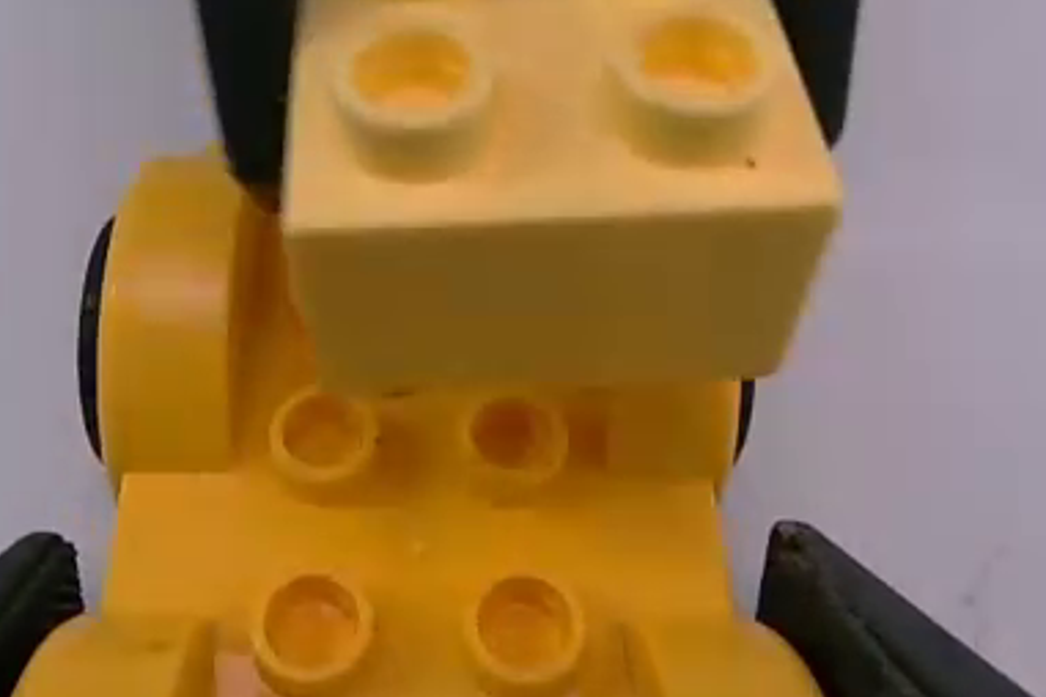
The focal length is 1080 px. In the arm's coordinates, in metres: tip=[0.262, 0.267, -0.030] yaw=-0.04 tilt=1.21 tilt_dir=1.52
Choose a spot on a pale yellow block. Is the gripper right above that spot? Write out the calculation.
Pale yellow block: at (553, 113)
Where the gripper would land: (414, 591)
Offset right in the picture ≈ 0.007 m
Offset up in the picture ≈ 0.009 m
Picture right, in the arm's axes = (cos(yaw), sin(yaw)) = (cos(-0.04), sin(-0.04)) = (0.999, -0.040)
Picture up, in the arm's axes = (-sin(yaw), cos(yaw)) = (0.040, 0.999)
Move = offset right · picture right + offset up · picture up = 0.007 · (0.999, -0.040) + 0.009 · (0.040, 0.999) = (0.007, 0.009) m
New position = tip + move = (0.262, 0.267) + (0.007, 0.009) = (0.269, 0.276) m
Length of the move = √(0.007² + 0.009²) = 0.011 m
Lined up (within 0.02 m)? 0.011 < 0.02, so yes
